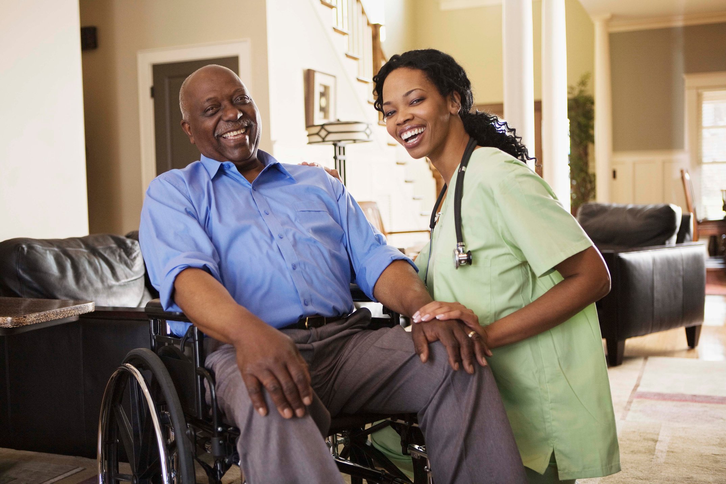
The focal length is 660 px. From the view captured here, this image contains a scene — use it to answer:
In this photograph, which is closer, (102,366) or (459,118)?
(459,118)

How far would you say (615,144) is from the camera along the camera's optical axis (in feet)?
31.2

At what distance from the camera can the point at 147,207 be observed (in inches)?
60.1

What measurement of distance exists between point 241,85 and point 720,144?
9.33 meters

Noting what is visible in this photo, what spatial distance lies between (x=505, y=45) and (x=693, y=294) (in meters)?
2.02

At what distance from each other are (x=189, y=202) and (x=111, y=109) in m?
4.62

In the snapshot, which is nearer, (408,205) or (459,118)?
(459,118)

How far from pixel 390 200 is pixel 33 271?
4.72 m

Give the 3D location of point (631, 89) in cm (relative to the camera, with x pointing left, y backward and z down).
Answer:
(-382, -941, -217)

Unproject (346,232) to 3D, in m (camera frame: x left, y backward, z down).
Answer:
(0.04, -1.74, -0.03)

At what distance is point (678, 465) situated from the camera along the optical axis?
226 cm

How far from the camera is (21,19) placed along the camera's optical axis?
140 inches

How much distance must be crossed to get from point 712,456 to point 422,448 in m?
1.45

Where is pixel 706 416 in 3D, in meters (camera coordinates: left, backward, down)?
(-1.45, -2.79, 0.74)

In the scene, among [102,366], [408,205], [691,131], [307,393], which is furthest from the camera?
[691,131]

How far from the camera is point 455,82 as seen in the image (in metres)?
1.57

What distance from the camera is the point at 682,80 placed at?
9312mm

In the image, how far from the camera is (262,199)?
5.42 ft

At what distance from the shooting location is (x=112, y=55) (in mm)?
5629

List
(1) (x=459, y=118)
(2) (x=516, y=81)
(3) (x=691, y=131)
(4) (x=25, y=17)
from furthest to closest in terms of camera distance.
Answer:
(3) (x=691, y=131) → (2) (x=516, y=81) → (4) (x=25, y=17) → (1) (x=459, y=118)

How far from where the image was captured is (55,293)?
231 cm

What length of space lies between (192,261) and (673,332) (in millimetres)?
4271
